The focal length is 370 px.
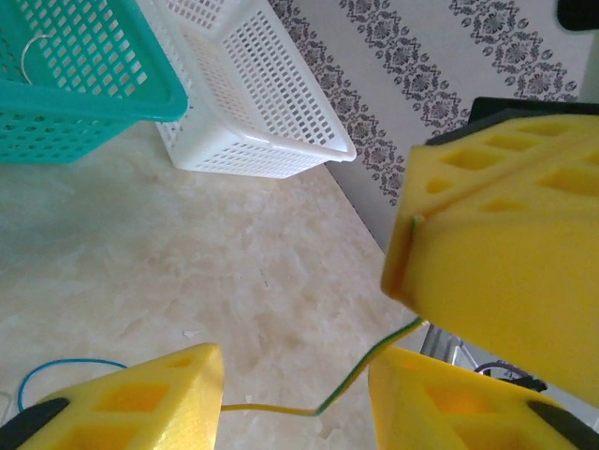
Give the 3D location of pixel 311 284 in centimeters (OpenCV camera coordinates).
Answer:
(2.2, 6.8, 44.9)

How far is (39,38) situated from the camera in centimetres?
31.1

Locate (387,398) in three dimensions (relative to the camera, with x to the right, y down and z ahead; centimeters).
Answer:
(2.0, 3.6, 7.7)

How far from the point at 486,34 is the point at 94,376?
0.687 m

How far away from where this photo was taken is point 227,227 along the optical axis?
1.287 ft

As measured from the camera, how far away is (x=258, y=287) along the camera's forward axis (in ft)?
1.242

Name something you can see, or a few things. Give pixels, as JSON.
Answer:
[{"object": "yellow-green cable", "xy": [348, 377]}]

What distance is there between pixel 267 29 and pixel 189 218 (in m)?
0.359

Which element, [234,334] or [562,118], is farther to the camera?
[234,334]

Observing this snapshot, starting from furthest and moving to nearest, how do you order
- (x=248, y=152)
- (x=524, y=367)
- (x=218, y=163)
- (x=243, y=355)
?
(x=218, y=163), (x=248, y=152), (x=243, y=355), (x=524, y=367)

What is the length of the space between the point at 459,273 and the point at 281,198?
17.86 inches

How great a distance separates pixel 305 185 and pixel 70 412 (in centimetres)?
52.9

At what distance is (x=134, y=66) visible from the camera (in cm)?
27.7

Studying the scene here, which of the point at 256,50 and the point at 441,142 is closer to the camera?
the point at 441,142

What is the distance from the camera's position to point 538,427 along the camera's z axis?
0.057m

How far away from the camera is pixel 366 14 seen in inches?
26.05

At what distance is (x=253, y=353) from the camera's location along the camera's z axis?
0.328 m

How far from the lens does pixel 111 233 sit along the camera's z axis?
289 mm
